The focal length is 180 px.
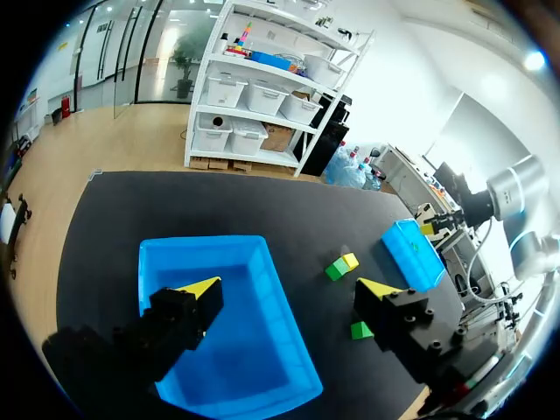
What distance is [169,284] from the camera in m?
0.212

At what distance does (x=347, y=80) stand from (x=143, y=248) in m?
1.663

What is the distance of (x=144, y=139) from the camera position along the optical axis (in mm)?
1310

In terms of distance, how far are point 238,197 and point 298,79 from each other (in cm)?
124.1

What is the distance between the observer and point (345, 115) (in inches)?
61.77

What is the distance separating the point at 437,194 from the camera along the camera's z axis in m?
1.704

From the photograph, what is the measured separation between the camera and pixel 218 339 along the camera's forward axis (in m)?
0.194

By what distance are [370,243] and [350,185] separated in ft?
4.335

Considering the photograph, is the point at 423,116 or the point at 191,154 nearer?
the point at 191,154

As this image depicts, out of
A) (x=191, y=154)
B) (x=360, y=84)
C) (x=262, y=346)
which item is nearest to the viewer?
(x=262, y=346)

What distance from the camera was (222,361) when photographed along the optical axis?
0.574 feet

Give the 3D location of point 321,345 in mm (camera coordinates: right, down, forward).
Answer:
(54, 212, 239)

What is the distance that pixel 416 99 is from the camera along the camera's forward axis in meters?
1.947

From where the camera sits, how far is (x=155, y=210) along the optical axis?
27.8 centimetres

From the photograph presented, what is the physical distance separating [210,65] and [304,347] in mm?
1894

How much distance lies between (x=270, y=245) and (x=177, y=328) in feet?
0.938

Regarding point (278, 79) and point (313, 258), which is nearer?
point (313, 258)

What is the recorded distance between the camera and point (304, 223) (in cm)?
41.2

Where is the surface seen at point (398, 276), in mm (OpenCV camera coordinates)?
(306, 173, 425)

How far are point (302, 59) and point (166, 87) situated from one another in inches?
81.91

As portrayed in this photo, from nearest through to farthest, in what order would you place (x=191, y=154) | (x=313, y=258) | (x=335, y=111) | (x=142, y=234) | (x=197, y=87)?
(x=142, y=234) < (x=313, y=258) < (x=197, y=87) < (x=191, y=154) < (x=335, y=111)

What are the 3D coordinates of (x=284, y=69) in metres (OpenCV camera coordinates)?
(-0.026, -1.068, 1.057)

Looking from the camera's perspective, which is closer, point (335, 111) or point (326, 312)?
point (326, 312)
